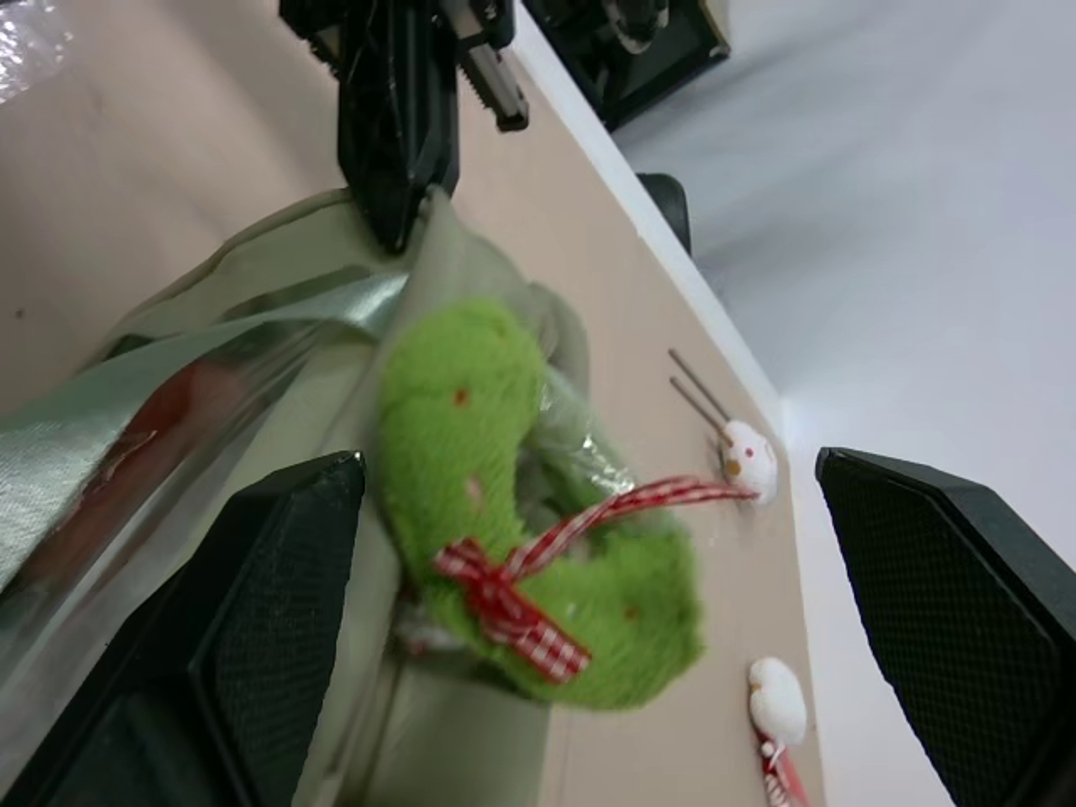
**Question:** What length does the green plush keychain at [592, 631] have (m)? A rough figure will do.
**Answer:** About 0.08 m.

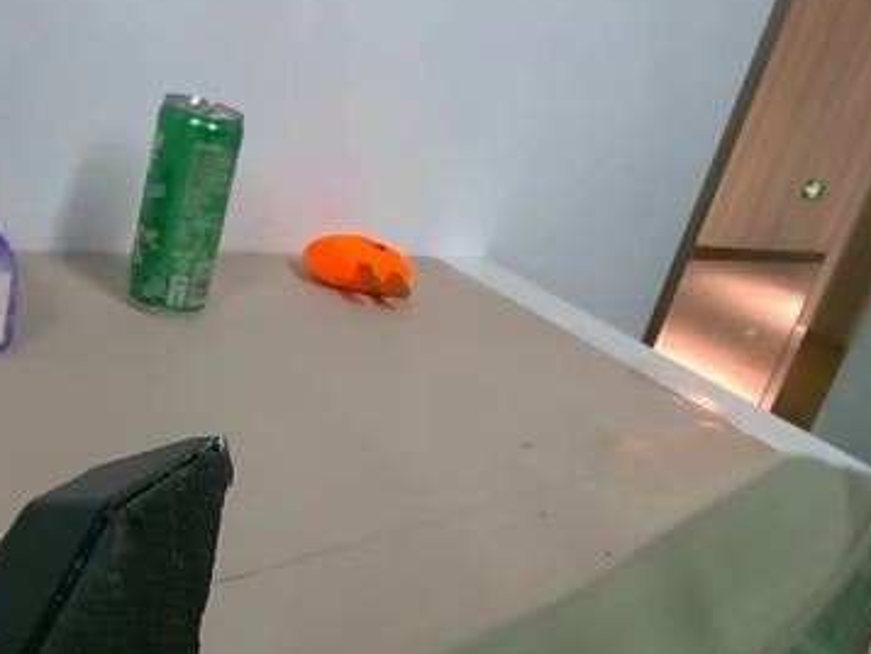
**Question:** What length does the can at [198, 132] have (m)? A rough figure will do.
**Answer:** About 0.14 m.

